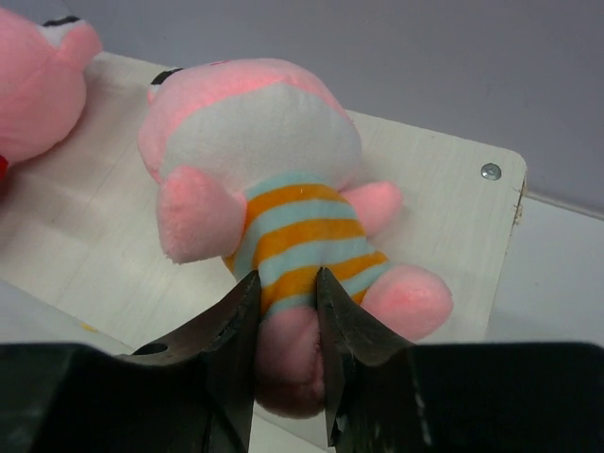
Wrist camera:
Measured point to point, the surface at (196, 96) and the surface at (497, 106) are 0.440m apart.
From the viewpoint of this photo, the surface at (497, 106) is 0.471m away.
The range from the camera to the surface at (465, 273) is 0.204m.
